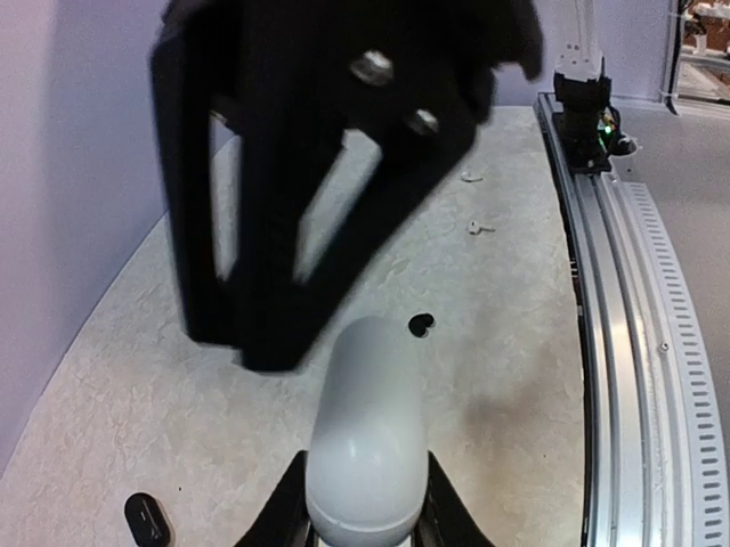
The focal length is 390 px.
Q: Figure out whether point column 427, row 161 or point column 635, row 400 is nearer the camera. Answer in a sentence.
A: The closer one is point column 427, row 161.
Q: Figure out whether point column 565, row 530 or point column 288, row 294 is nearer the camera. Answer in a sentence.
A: The closer one is point column 288, row 294.
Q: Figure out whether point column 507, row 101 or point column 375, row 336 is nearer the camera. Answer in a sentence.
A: The closer one is point column 375, row 336.
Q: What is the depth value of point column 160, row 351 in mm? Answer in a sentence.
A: It's roughly 450 mm from the lens.
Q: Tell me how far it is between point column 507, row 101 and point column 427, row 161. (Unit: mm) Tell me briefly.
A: Somewhere around 791 mm.
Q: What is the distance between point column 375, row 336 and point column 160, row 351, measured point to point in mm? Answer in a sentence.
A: I get 450 mm.
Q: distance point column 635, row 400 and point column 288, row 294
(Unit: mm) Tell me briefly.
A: About 347 mm apart.
